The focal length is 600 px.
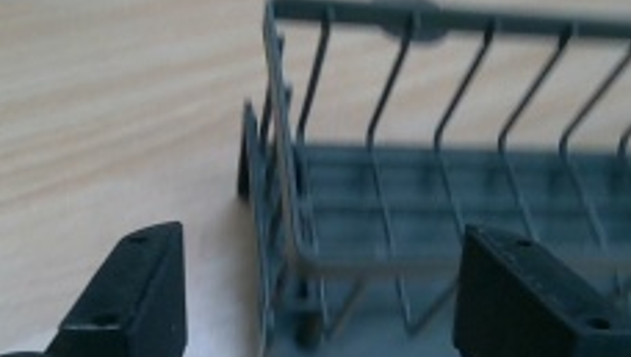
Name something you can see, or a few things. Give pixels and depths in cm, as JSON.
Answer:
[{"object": "basket", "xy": [535, 200], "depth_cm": 26.3}]

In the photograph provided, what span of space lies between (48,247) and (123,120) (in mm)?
72

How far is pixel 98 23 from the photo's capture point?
0.308 meters

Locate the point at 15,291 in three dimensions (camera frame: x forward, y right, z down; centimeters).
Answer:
(21.5, -11.4, 4.3)

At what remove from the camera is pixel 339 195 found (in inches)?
9.59

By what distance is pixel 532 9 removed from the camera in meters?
0.386

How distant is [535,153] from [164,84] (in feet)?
0.572

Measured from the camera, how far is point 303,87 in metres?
0.308

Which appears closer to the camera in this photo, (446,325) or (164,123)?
(446,325)

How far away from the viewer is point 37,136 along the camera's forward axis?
25.9 cm

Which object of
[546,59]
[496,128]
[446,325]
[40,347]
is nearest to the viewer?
[40,347]

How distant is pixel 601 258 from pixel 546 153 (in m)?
0.106

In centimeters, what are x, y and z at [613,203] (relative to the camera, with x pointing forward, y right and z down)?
(27.2, 12.9, 1.2)

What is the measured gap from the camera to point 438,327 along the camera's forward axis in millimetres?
235

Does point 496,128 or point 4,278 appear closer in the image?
point 4,278

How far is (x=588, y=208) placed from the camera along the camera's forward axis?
26.4 centimetres

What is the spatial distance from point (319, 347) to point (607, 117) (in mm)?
218

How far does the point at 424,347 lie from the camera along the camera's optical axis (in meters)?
0.229
